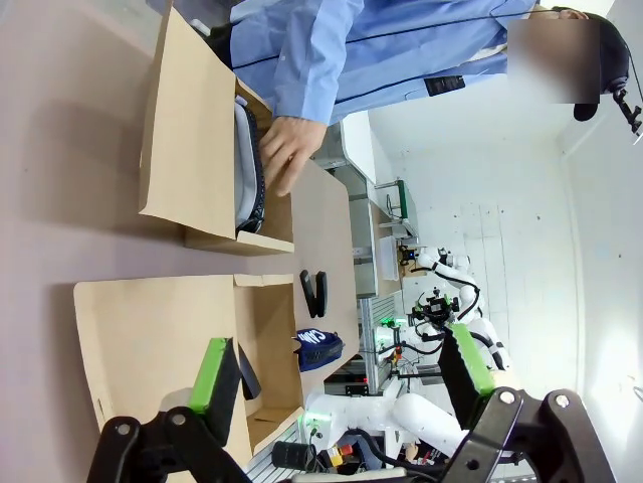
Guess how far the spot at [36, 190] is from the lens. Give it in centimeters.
I'd estimate 27.0 cm.
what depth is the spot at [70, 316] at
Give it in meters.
0.296 m, roughly.
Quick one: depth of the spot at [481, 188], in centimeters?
Looks like 345.4 cm.
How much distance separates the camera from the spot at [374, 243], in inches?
Looks like 83.3 in.
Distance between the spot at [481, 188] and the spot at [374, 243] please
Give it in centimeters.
About 197.2 cm.
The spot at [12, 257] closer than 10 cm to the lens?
no
